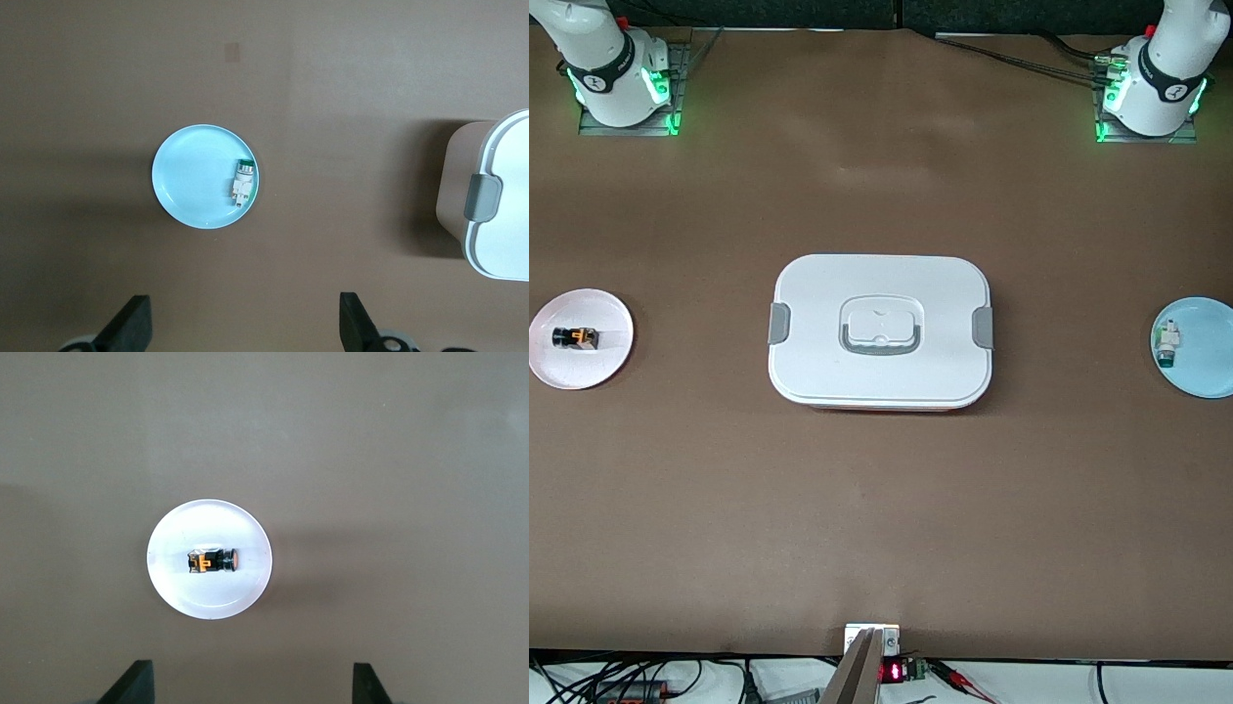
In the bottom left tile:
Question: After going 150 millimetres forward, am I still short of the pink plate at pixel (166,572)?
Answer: Yep

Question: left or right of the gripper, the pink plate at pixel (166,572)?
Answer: Left

